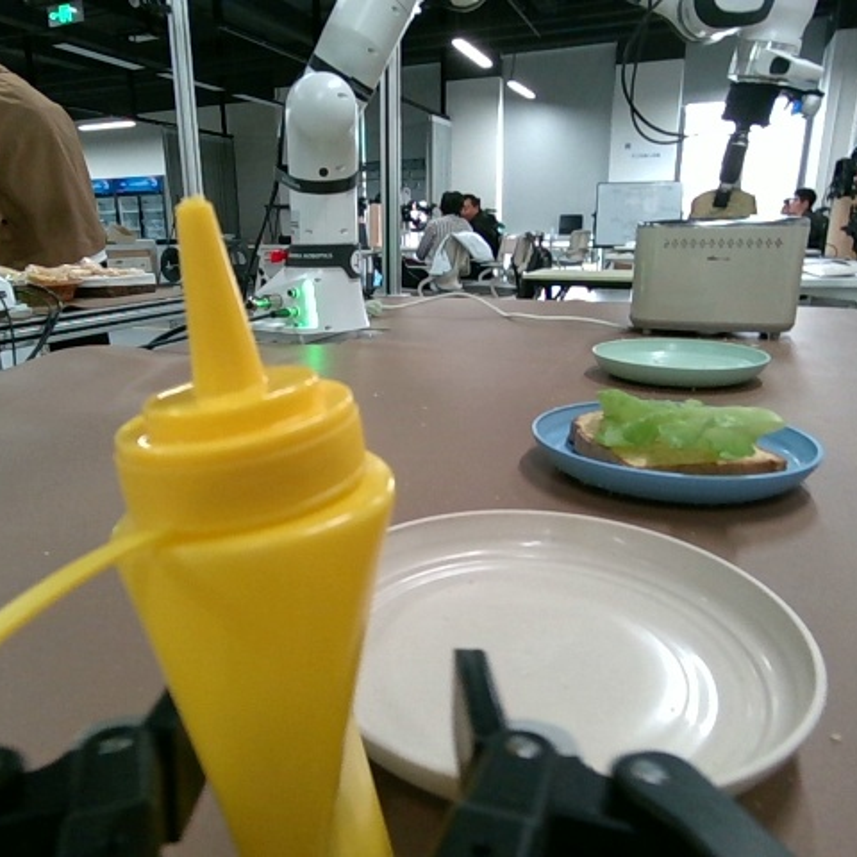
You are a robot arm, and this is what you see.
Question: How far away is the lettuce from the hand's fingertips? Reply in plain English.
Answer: The lettuce sits 14.2 in from the gripper's fingertips.

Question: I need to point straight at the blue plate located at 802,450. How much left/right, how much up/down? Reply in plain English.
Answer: Aligning the claw with the blue plate located at 802,450 in the end effector's frame takes 12.0 in to the right and 0.4 in up.

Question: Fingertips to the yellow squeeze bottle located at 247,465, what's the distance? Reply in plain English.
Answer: Measured from the fingertips, the yellow squeeze bottle is 3.7 in away.

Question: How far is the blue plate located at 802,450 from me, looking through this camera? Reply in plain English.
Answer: Relative to the camera, the blue plate located at 802,450 sits at a depth of 18.9 in.

